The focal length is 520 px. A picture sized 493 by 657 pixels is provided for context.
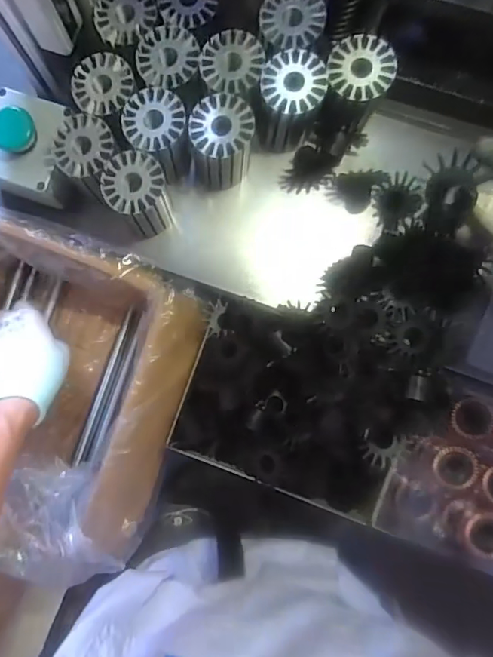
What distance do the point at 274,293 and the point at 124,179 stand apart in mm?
172

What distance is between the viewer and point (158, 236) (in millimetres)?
497

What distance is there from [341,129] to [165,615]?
0.427m

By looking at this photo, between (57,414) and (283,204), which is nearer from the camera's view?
(283,204)

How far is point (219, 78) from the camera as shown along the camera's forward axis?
0.430 m

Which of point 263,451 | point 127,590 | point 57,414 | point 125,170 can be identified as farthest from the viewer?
point 57,414

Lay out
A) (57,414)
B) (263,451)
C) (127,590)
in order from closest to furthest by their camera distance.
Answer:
(127,590) → (263,451) → (57,414)

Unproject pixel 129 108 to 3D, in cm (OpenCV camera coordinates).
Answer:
(-10.2, -18.3, 42.5)

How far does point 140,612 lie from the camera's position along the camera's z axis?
15.01 inches

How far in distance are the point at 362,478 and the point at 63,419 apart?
12.86 inches

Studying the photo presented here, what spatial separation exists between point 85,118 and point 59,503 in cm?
34.8

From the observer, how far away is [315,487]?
1.699 feet

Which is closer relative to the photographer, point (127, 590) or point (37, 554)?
point (127, 590)

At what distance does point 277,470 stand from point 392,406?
123 mm

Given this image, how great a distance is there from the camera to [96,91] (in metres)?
0.425

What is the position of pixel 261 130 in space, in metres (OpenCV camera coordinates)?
(0.008, -0.182, 0.488)

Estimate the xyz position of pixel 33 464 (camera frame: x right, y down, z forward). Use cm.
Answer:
(-24.7, 15.5, 56.0)

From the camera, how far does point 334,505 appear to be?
0.530m

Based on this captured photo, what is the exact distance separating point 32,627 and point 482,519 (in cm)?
46.2

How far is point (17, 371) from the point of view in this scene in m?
0.480

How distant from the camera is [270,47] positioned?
434 mm

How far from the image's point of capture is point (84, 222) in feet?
1.686
